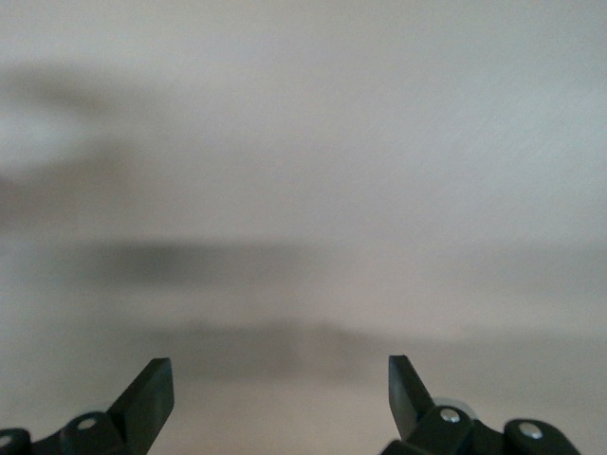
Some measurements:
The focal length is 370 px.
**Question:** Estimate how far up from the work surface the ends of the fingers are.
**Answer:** ~86mm

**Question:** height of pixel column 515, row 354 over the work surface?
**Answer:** ~0mm

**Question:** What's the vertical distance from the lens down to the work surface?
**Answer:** ~241mm

